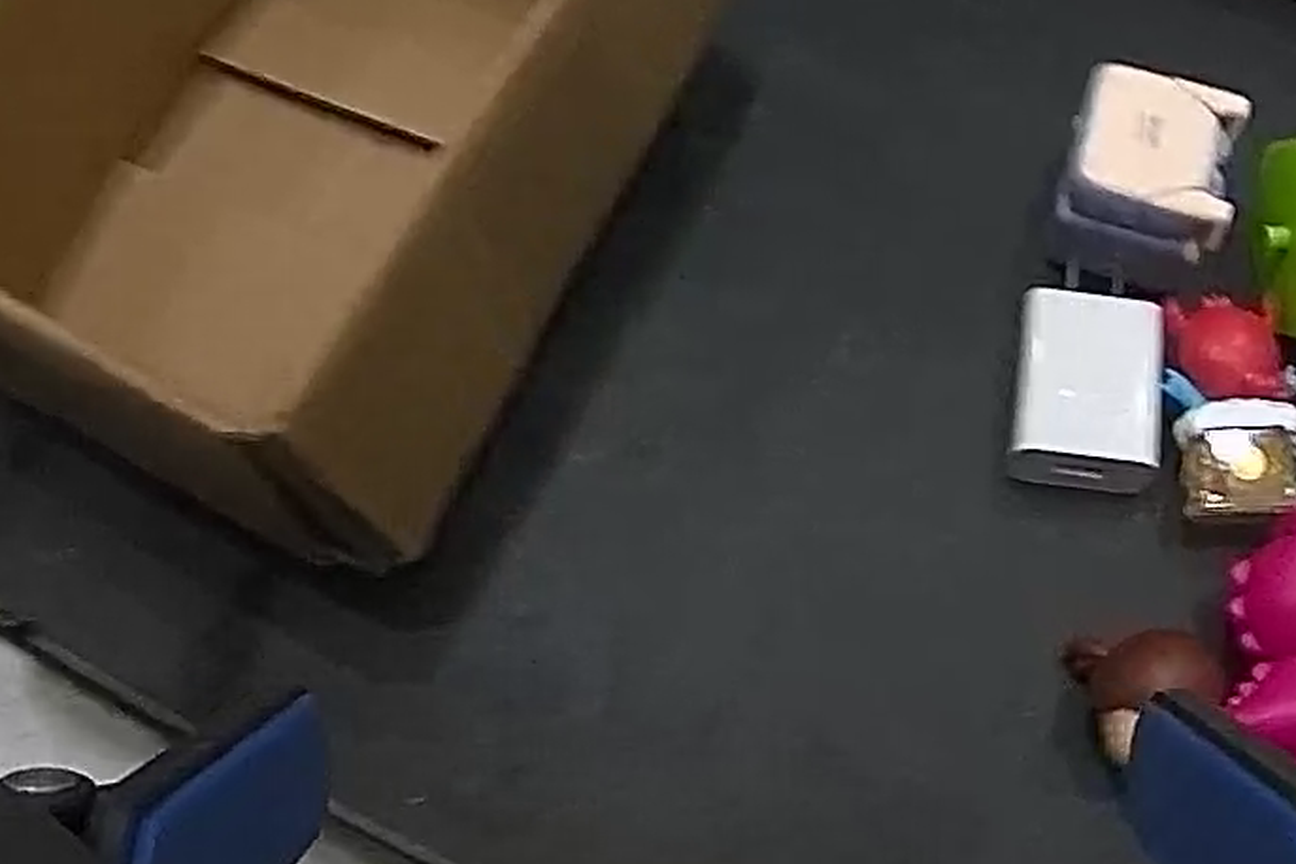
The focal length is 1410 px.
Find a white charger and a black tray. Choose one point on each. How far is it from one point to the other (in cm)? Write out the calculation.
White charger: at (1085, 389), depth ~ 34.7 cm
Black tray: at (834, 551), depth ~ 35.4 cm
Offset across the image ~ 7.5 cm
Depth offset = 35.4 - 34.7 = 0.7 cm
Total distance = sqrt(offset across the image**2 + depth offset**2) = sqrt(7.5**2 + 0.7**2) = 7.5 cm
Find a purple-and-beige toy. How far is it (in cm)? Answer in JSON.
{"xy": [1149, 157], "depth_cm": 34.9}
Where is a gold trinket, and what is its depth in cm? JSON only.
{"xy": [1247, 461], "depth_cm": 33.3}
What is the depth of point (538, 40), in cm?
30.6
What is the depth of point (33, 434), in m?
0.381
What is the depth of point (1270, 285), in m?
0.364
